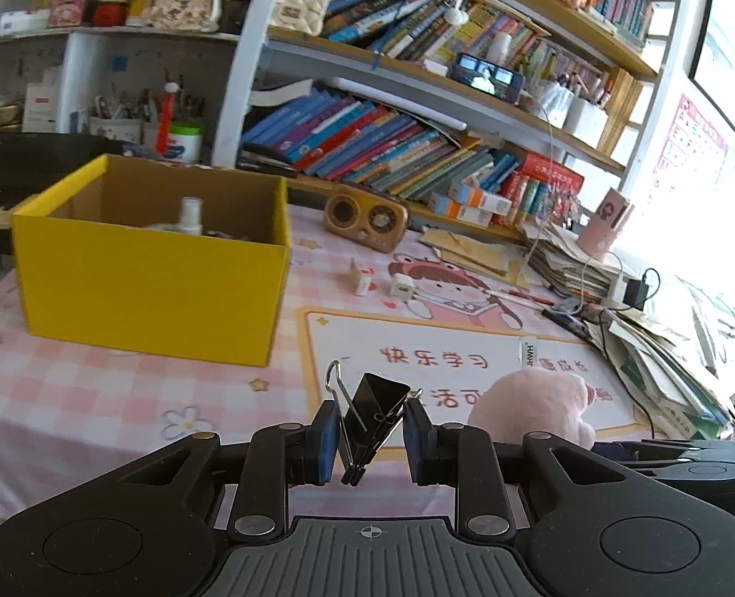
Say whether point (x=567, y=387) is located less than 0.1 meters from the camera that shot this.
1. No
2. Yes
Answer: 1
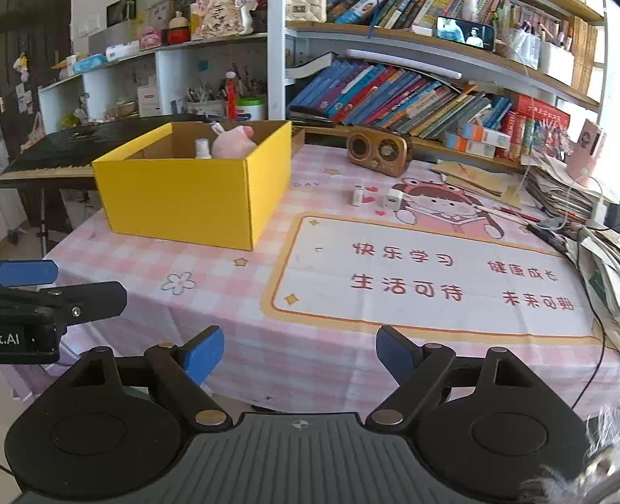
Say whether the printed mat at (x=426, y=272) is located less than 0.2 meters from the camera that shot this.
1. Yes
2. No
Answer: 2
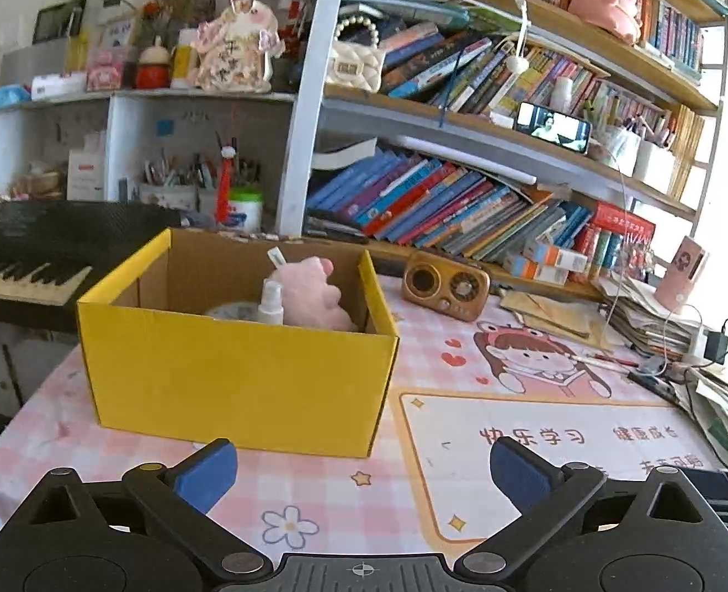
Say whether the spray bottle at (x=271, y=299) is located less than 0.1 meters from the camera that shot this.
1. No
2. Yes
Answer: 1
